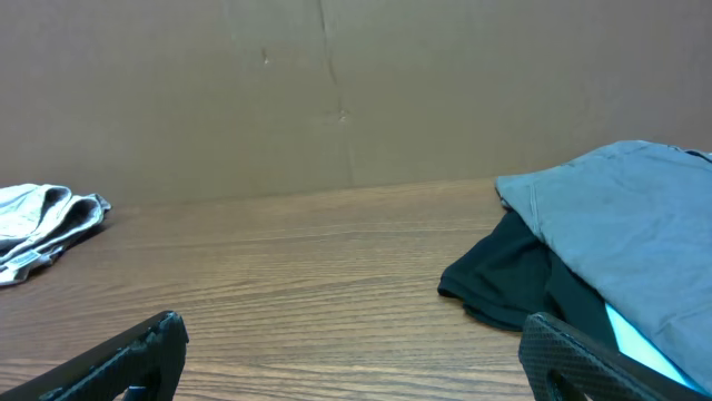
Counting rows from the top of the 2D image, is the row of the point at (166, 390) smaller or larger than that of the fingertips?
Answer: larger
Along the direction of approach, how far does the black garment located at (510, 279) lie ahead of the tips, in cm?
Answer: ~21.2 cm
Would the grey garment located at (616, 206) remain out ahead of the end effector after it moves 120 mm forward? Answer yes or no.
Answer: yes
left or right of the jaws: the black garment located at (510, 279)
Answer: right
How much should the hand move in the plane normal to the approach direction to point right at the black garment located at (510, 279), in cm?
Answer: 15.0 cm to the right and 14.2 cm down
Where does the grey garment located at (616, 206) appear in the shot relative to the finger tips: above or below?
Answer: above
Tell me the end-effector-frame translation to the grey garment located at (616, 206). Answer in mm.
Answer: 288 mm to the right, 99 mm down and 284 mm forward
